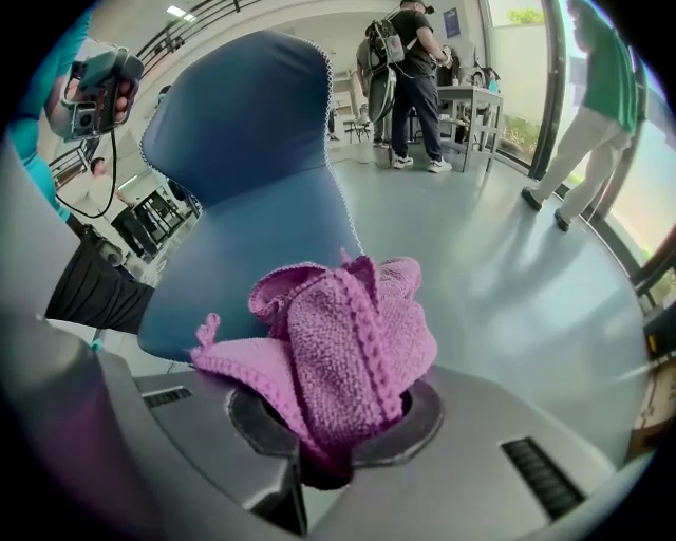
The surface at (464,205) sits 86 centimeters from the camera.
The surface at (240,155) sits 28 centimeters from the camera.
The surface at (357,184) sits 123 centimeters from the camera.
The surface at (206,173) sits 28 centimeters from the camera.
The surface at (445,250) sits 69 centimeters from the camera.
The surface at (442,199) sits 92 centimeters from the camera.
